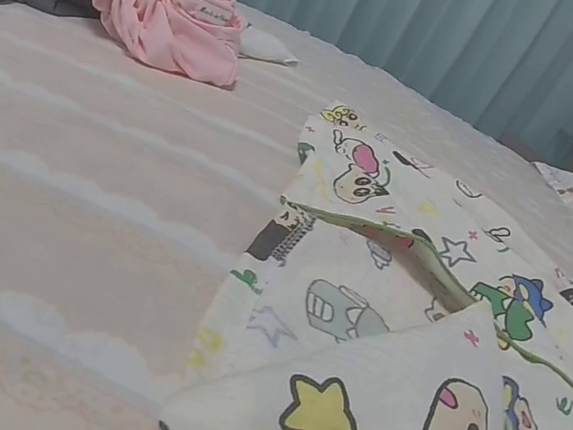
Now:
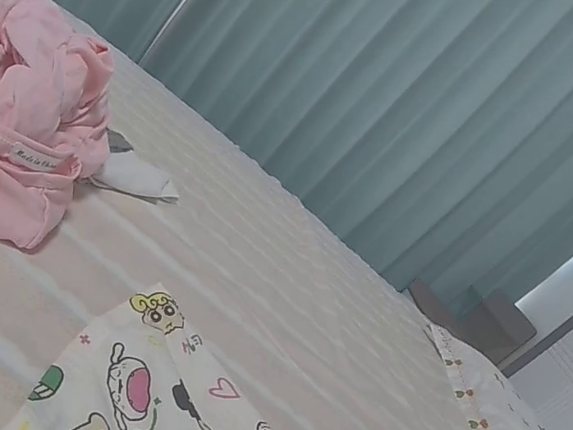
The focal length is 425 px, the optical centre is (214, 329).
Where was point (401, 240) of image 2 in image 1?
[482, 96]
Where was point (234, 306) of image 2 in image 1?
[384, 130]
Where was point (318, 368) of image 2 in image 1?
[465, 176]
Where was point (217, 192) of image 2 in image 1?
[319, 62]
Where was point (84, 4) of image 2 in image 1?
out of view
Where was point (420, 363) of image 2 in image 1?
[538, 191]
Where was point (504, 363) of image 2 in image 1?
out of view
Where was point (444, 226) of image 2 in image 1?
[521, 72]
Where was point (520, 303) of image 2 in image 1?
out of view
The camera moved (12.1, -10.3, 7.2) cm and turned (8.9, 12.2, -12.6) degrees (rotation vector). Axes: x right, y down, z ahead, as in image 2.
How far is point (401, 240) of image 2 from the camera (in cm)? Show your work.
In image 1: (482, 96)
Lens distortion: too large to triangulate
Depth ≈ 144.4 cm
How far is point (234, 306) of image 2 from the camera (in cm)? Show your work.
In image 1: (384, 130)
Lens distortion: too large to triangulate
Depth ≈ 47.3 cm
